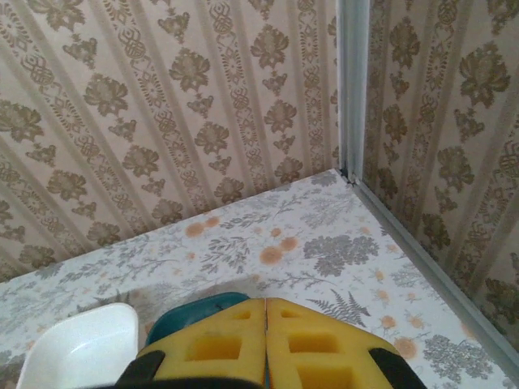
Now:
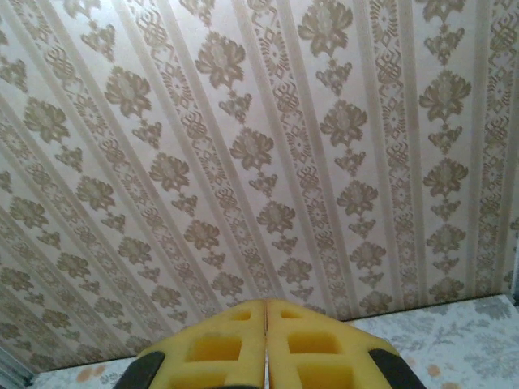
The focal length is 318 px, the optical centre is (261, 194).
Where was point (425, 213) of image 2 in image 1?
[258, 87]
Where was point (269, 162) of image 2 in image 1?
[82, 21]
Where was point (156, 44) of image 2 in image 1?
out of view
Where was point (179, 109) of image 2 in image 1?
out of view
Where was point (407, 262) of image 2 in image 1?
[250, 143]
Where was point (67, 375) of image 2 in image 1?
out of view
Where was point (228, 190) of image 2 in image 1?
[38, 59]
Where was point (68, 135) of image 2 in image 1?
out of view
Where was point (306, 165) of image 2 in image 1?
[127, 27]
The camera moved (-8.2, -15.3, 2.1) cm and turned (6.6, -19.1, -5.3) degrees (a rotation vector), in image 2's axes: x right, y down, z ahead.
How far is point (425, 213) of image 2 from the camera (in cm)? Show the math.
Match in image 1: (258, 87)
Lens distortion: small
Without the rotation = (258, 87) rotated by (-6.6, 19.1, 5.3) degrees = (375, 127)
Disparity in y = 127 - 213 = -86 px
Pixels from centre = 127 - 194 = -67 px
Depth = (focal length * move down - pixels from centre * move ahead) / disparity = (318 * (-15.3) - (-67) * 2.1) / (-86) = (-4865.4 - (-140.7)) / (-86) = -4724.7 / (-86) = 54.9 cm
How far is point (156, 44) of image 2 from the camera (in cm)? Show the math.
Match in image 1: out of view, so can't triangulate
Depth by eye: about 41.1 cm
